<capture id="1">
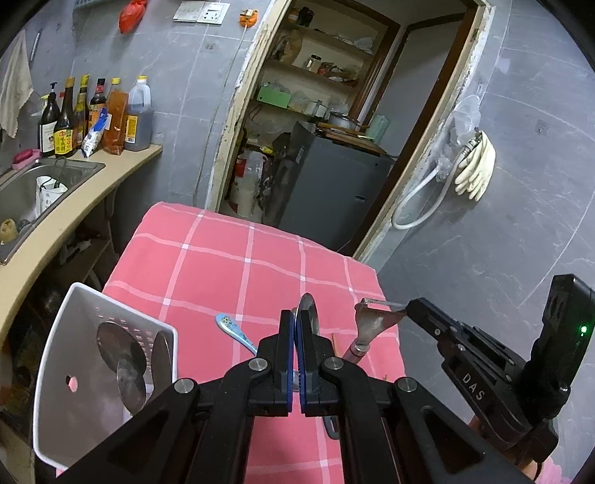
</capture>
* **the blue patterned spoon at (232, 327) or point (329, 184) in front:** the blue patterned spoon at (232, 327)
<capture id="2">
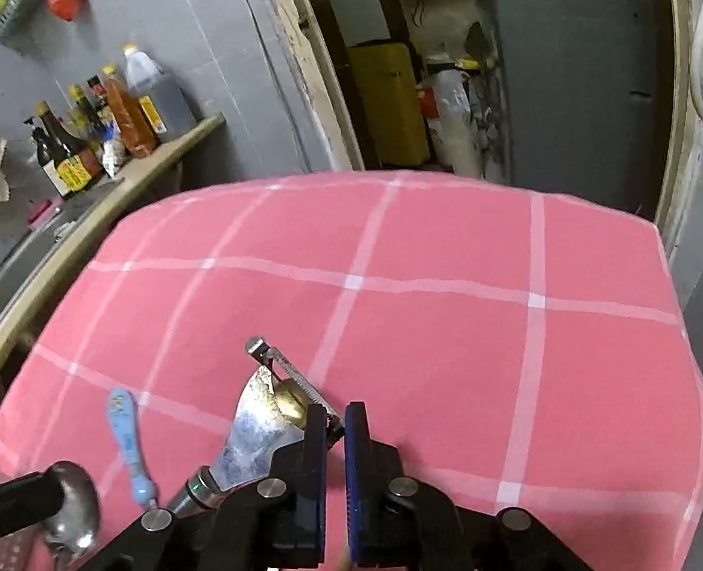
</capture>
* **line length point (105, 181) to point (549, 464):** 36.1 inches
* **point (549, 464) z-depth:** 4.9 inches
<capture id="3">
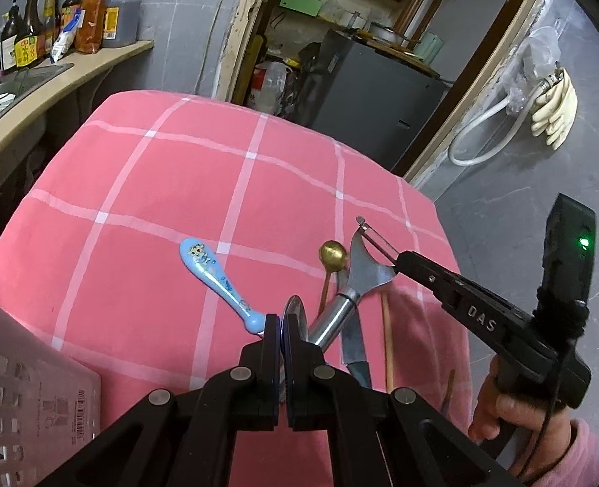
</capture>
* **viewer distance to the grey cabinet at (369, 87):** 36.5 inches
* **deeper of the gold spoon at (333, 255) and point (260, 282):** the gold spoon at (333, 255)
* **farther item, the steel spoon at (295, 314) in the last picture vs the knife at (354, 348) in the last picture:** the knife
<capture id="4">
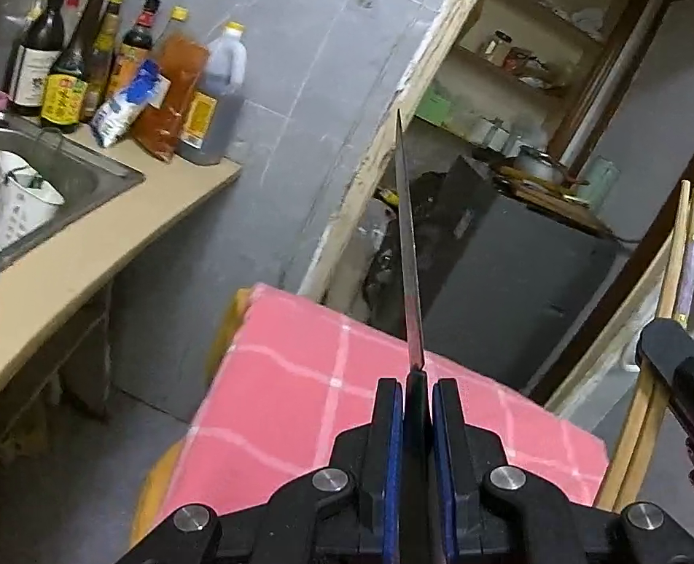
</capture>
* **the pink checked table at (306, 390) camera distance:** 15.5 inches
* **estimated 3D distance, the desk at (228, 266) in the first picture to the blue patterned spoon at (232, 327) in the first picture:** 4.1 inches
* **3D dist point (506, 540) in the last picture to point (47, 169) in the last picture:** 29.7 inches
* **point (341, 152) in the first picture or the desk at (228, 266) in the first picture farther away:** point (341, 152) in the first picture
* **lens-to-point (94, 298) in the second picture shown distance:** 11.1 inches
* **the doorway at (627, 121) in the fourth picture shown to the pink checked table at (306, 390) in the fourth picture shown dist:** 69.8 inches
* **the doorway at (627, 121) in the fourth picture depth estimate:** 58.7 inches
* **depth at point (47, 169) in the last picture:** 22.8 inches
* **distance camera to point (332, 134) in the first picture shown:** 45.6 inches
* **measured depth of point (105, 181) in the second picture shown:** 27.3 inches
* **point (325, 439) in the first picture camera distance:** 8.5 inches
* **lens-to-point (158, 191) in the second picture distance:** 26.8 inches
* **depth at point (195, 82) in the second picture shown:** 26.4 inches
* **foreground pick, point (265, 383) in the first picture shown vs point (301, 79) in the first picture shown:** point (265, 383) in the first picture shown
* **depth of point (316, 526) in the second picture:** 2.6 inches
